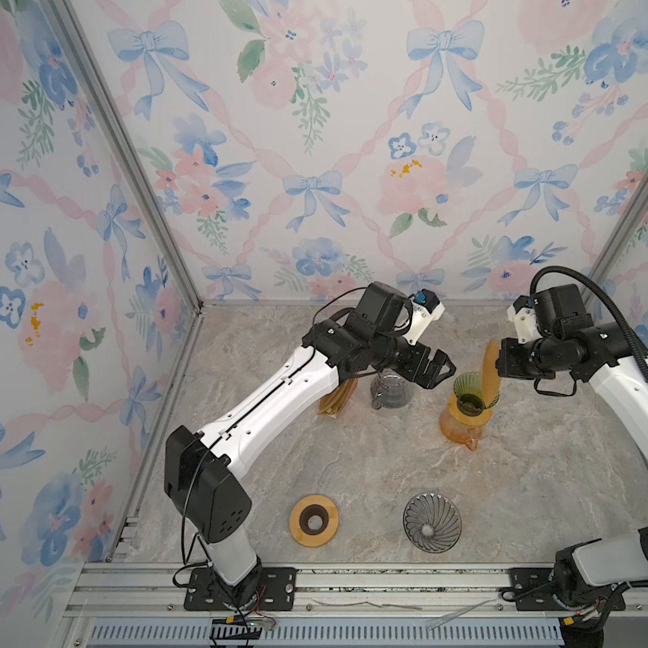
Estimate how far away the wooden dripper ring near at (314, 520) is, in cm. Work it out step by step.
Edge pixels: (289, 520), (339, 520)
Actual size ~ 10.2 cm
Size in the image = 339 - 289 = 50 px
Focal length ~ 400 px
Distance = focal length * actual size / size in the image = 400 * 10.2 / 50 = 81.6 cm
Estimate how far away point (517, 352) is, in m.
0.70
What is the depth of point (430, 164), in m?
0.96
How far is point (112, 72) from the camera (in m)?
0.80
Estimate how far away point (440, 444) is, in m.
0.95
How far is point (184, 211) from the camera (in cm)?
104.4
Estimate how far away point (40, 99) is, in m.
0.68
